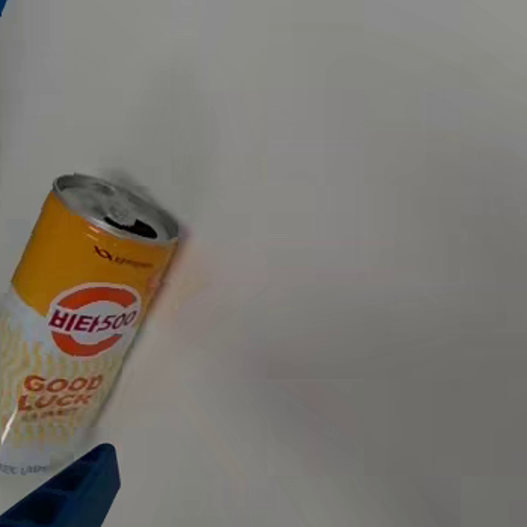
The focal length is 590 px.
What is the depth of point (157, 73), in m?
0.27
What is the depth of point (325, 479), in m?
0.23
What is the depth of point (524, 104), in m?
0.19
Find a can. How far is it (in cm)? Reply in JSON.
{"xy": [91, 268], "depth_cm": 22.2}
